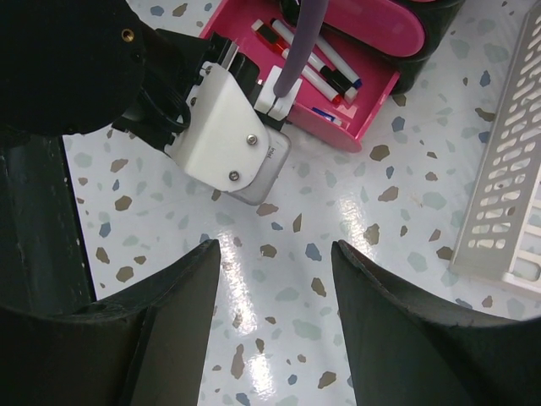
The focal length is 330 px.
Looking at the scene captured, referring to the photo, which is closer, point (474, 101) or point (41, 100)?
point (41, 100)

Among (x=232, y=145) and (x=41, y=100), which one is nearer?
(x=41, y=100)

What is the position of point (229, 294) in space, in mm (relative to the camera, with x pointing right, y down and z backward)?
(-45, 82, -315)

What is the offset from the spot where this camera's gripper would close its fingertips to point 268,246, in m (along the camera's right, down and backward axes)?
(-0.007, 0.018, -0.166)

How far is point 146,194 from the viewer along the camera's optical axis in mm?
334

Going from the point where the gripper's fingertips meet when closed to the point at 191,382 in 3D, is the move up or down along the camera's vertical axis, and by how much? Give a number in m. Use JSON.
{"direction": "down", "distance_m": 0.037}

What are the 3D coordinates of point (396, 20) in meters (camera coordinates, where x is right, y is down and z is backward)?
(0.077, -0.122, -0.214)

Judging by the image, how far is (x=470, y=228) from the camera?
0.928ft

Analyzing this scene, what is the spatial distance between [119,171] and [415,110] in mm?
299

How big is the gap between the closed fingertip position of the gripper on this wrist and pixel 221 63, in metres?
0.117

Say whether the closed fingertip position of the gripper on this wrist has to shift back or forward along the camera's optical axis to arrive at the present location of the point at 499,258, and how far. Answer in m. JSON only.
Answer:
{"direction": "forward", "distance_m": 0.074}

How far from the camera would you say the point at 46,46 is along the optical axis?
0.098m

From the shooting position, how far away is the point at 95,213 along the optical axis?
0.337 m

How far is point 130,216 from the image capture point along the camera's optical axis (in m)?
0.333

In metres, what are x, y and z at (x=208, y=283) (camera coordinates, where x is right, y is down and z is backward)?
(-0.026, 0.029, -0.127)

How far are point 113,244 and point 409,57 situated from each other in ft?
1.030

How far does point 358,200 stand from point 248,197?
166 mm

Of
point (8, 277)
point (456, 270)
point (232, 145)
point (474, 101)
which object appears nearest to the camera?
point (232, 145)

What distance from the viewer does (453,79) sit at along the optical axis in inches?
12.34

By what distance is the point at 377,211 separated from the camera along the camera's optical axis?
1.011 ft

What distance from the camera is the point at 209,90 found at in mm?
161

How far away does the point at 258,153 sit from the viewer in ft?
0.538

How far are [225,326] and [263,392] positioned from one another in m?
0.069

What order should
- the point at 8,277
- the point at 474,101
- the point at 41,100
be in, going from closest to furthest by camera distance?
the point at 41,100 < the point at 474,101 < the point at 8,277

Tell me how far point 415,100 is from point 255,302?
0.801 feet

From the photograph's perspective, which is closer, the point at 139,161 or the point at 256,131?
the point at 256,131

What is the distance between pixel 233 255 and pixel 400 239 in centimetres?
15.6
